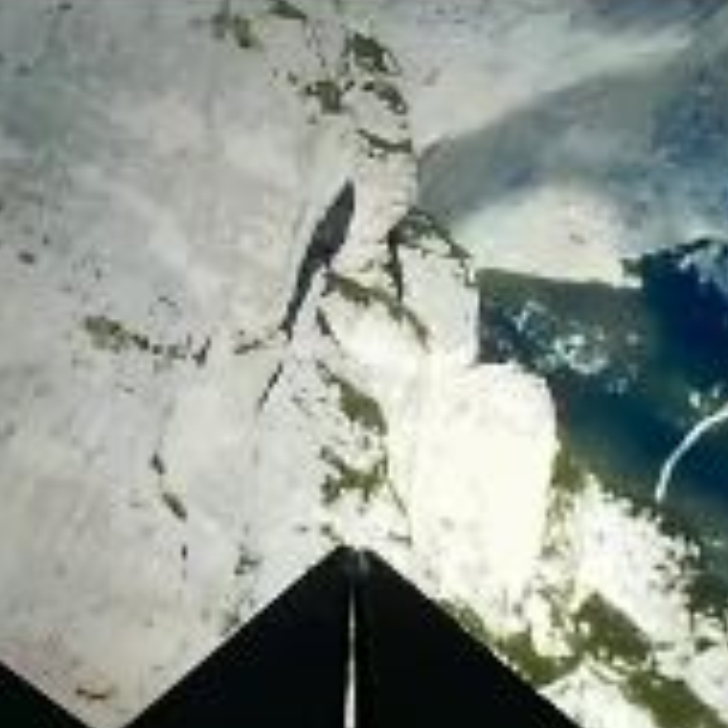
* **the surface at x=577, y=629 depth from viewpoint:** 38.6 cm
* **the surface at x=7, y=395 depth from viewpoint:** 49.3 cm
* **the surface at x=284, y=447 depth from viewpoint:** 44.0 cm
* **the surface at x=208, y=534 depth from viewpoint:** 44.4 cm
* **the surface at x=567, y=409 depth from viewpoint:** 40.4 cm
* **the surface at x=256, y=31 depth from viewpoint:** 48.4 cm
